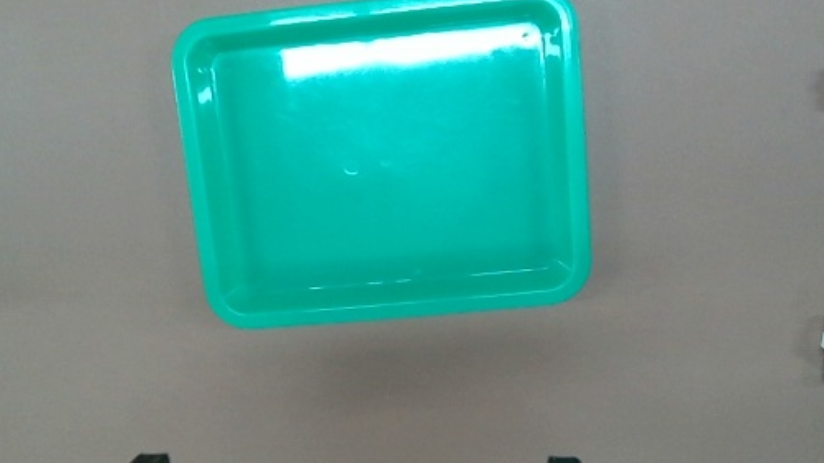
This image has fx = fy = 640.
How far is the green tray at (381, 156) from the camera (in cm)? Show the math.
Physical span ~ 33.1 cm
Edges: (188, 175), (585, 140)
Span in pixels = sqrt((585 - 188)**2 + (175 - 140)**2) = 399 px
Distance from the camera = focal length * physical span / span in pixels = 640 * 33.1 / 399 = 53.1 cm
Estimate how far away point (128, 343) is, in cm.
60.6
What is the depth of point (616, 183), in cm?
55.6
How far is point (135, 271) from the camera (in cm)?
59.2
